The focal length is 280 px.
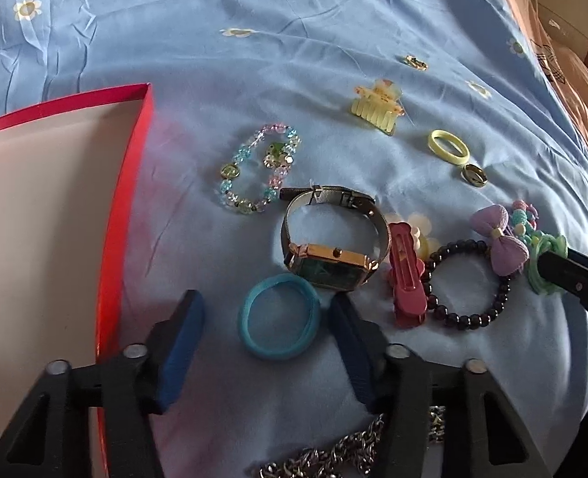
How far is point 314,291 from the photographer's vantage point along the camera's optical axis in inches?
4.85

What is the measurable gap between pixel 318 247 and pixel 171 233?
0.076 meters

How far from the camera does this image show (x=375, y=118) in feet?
0.632

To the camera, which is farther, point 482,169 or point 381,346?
point 482,169

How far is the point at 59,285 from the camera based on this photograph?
10.7 cm

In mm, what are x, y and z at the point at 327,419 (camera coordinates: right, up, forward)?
(15, -73, 96)

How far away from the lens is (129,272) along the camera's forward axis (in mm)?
121

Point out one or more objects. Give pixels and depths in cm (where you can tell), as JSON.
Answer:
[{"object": "silver chain", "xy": [316, 469]}, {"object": "blue hair tie", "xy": [279, 317]}, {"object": "red box", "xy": [129, 200], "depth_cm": 13.4}]

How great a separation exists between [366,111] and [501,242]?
0.133 m

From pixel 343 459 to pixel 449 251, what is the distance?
0.402ft

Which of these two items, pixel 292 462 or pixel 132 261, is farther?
pixel 132 261

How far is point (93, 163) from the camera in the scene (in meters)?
0.152

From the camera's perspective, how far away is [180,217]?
0.142 meters

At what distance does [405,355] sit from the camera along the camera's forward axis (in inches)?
3.00

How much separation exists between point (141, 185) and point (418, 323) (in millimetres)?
172

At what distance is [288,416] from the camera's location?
9.6cm

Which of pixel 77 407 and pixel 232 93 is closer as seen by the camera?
pixel 77 407

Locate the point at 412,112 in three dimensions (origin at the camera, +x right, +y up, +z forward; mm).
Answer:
(105, 107, 210)
